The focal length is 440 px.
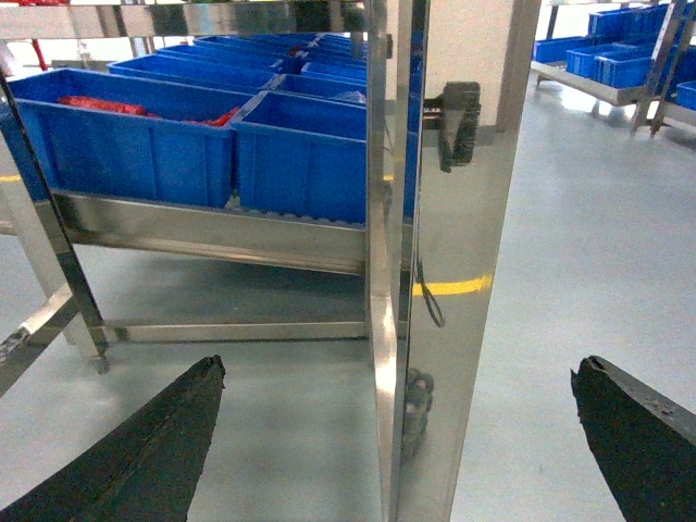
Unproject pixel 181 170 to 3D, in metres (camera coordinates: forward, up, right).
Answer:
(0.834, 0.195, -0.340)

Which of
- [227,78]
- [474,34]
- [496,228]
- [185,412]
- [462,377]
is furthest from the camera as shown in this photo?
[227,78]

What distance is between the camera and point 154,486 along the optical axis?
0.075 m

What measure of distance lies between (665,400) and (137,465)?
0.308 ft

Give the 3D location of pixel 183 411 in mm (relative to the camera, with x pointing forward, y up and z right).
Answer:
(83, -27, -33)

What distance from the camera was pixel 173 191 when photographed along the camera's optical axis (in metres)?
0.858

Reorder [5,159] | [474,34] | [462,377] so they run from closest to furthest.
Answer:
[474,34]
[462,377]
[5,159]

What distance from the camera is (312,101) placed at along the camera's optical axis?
3.553ft

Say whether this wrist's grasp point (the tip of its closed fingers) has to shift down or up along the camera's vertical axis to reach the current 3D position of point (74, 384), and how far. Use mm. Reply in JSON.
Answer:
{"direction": "down", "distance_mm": 206}

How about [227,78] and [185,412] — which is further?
[227,78]

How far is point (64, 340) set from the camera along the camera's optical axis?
972 millimetres

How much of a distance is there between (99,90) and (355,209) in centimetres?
71.0

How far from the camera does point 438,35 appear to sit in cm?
14.2

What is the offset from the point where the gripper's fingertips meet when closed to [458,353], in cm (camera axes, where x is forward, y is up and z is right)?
(11.9, -1.9, 4.2)

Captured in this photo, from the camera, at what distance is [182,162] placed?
825 millimetres

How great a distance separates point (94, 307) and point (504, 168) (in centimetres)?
89.7

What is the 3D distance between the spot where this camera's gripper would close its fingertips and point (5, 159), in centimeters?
79.7

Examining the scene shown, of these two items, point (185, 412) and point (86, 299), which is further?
point (86, 299)

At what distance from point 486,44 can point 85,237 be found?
3.016 ft

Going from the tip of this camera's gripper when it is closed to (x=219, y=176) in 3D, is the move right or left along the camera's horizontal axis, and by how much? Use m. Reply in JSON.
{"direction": "left", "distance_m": 0.278}

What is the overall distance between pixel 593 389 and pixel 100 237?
0.957 meters

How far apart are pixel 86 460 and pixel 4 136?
783 mm

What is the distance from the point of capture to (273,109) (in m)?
1.072

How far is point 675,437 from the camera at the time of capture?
0.070 meters

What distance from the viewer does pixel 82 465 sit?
6.8 centimetres

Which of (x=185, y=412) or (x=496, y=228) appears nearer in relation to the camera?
(x=185, y=412)

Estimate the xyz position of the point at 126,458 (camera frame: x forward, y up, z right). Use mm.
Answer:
(69, -30, -37)
